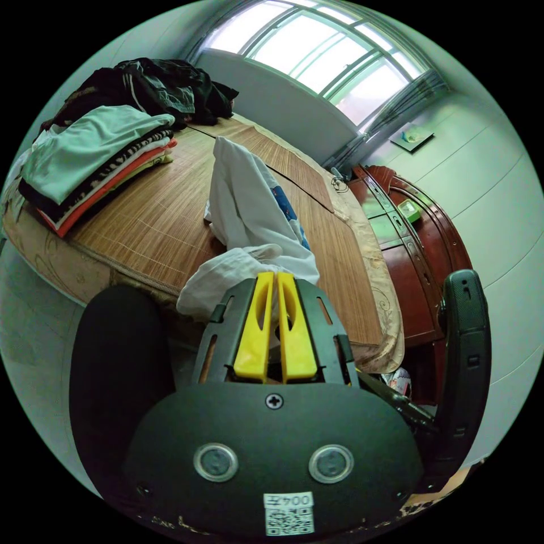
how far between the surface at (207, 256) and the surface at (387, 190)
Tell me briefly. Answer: 3.00 m
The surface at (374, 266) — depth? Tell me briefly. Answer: I'd say 1.37 m.
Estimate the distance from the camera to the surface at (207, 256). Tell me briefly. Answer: About 0.51 m.
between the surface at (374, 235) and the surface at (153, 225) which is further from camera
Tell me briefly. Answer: It would be the surface at (374, 235).
